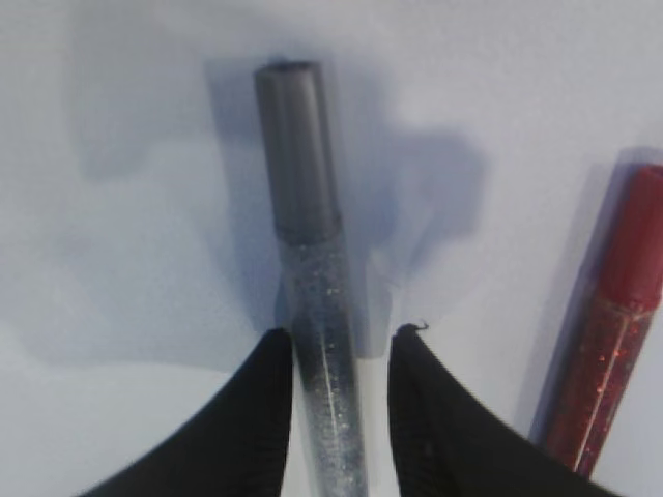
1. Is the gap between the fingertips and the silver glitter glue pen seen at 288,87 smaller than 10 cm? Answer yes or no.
yes
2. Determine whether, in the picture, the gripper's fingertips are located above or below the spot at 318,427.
above
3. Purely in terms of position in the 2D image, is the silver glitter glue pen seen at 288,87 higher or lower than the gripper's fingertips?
higher
